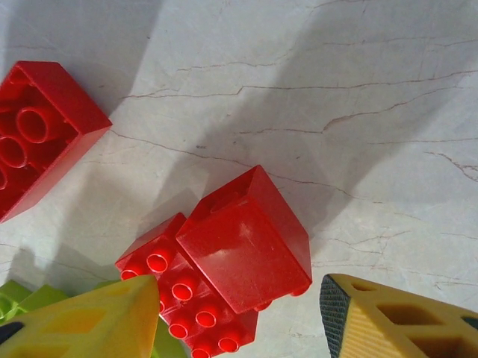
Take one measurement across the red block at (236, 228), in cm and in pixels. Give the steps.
Actual size ≈ 4.8 cm
Endpoints: (212, 193), (282, 295)
Apparent size = √((282 - 212)² + (295 - 193)²) = 124 px
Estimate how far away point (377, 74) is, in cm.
10.0
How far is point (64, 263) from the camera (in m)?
0.159
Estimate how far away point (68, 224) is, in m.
0.148
